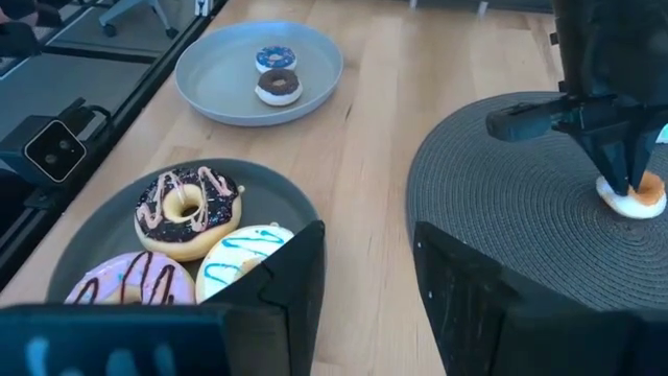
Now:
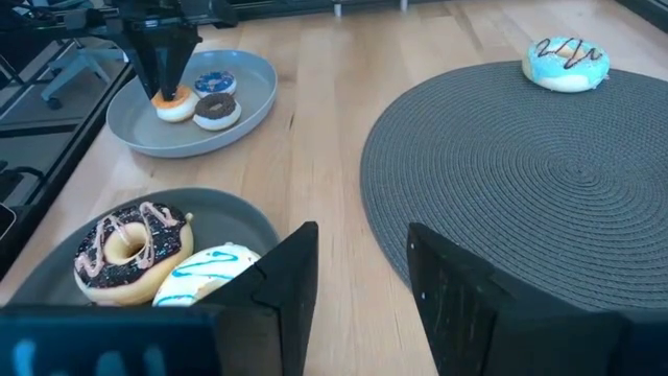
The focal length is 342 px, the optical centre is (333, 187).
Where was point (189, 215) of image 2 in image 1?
[241, 188]
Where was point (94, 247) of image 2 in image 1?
[154, 200]
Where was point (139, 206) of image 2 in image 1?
[197, 169]
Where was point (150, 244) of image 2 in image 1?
[205, 209]
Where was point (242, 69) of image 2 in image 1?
[308, 47]
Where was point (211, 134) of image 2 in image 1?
[269, 108]
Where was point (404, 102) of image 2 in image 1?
[463, 115]
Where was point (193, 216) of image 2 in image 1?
[245, 189]
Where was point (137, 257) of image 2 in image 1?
[192, 219]
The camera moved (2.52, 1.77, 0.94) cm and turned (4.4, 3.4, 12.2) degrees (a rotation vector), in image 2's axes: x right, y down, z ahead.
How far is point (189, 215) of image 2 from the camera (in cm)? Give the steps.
In image 1: (241, 188)
Lens distortion: small
Corrected for the turn = (241, 188) rotated by (-4.4, -3.4, -12.2) degrees = (224, 236)
Shift in x = 224 - 189 = 35 px
Pixels from centre = 224 - 333 = -109 px
Depth = (focal length * move right - pixels from centre * move ahead) / shift = (342 * 2.52 - (-109) * 0.94) / 35 = (861.84 - (-102.46)) / 35 = 964.3 / 35 = 27.6 cm
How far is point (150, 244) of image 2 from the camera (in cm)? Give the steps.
In image 1: (205, 209)
Lens distortion: small
Corrected for the turn = (205, 209) rotated by (-4.4, -3.4, -12.2) degrees = (191, 266)
Shift in x = 191 - 150 = 41 px
Pixels from centre = 191 - 333 = -142 px
Depth = (focal length * move right - pixels from centre * move ahead) / shift = (342 * 2.52 - (-142) * 0.94) / 41 = (861.84 - (-133.48)) / 41 = 995.32 / 41 = 24.3 cm
